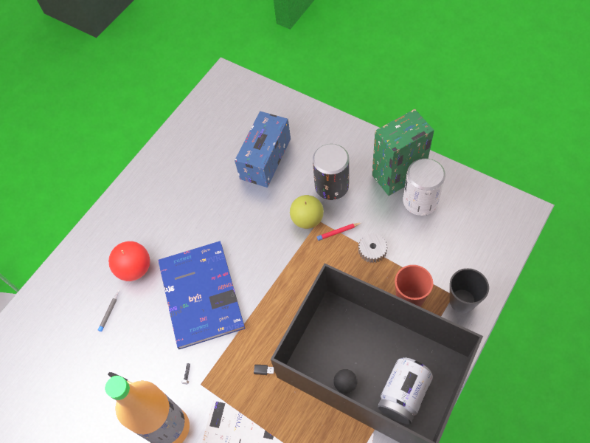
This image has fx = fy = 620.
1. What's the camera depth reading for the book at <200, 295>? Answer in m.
1.23 m
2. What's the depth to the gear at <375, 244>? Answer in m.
1.26 m
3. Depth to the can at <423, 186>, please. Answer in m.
1.21 m
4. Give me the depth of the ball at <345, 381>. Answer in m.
1.10 m
